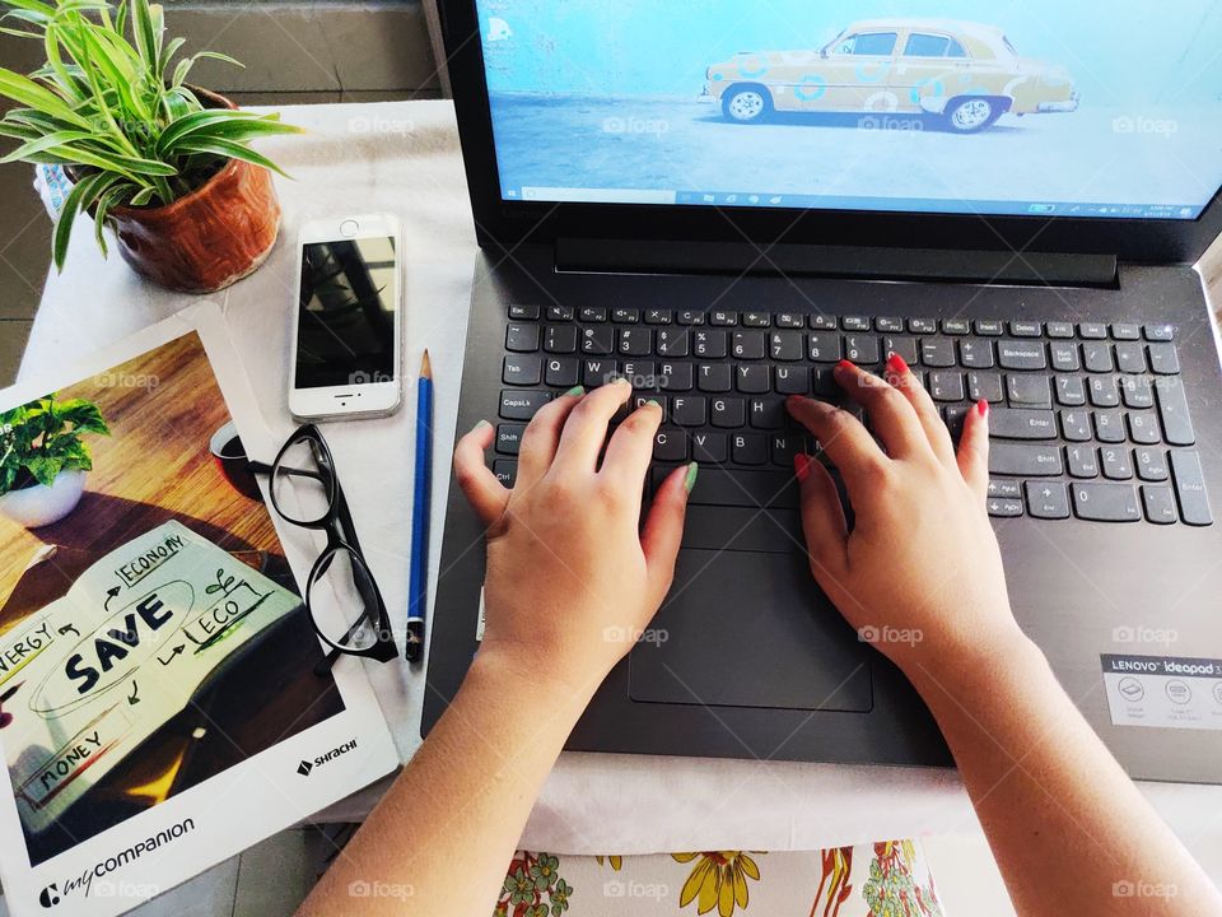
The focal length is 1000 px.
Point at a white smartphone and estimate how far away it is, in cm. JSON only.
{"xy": [348, 319], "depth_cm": 56.7}
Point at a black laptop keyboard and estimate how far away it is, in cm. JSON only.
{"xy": [752, 361], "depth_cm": 53.5}
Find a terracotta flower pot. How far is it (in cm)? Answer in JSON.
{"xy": [204, 227], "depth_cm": 54.6}
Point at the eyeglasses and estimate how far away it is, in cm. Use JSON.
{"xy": [340, 559], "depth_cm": 50.8}
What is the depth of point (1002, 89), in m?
0.47
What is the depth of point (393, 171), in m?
0.63
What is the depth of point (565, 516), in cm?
48.0
